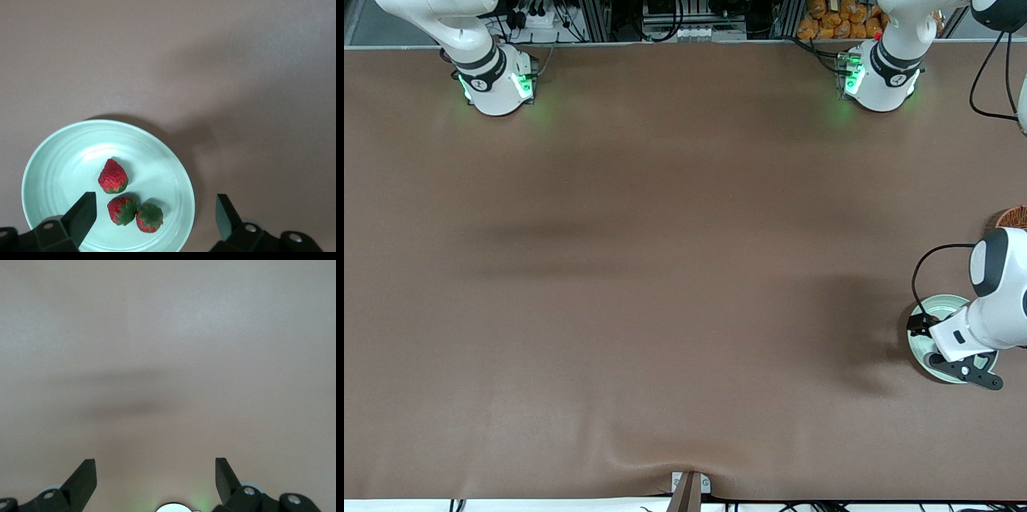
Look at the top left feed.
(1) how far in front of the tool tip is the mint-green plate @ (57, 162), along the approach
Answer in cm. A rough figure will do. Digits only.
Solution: 8
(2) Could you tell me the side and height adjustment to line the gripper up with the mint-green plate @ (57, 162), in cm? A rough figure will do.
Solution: 12 to the left, 1 up
